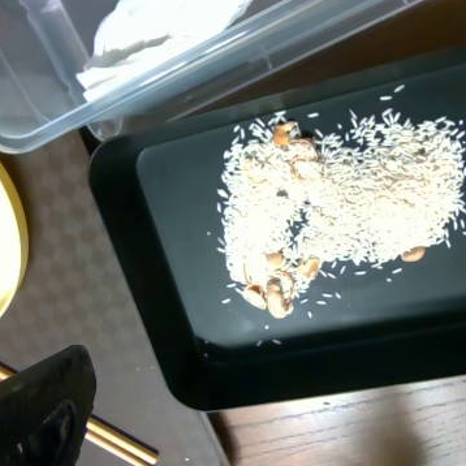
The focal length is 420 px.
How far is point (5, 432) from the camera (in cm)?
6.8
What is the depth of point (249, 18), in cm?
23.5
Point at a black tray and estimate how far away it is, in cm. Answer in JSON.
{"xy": [440, 323], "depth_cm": 29.1}
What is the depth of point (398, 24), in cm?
24.1
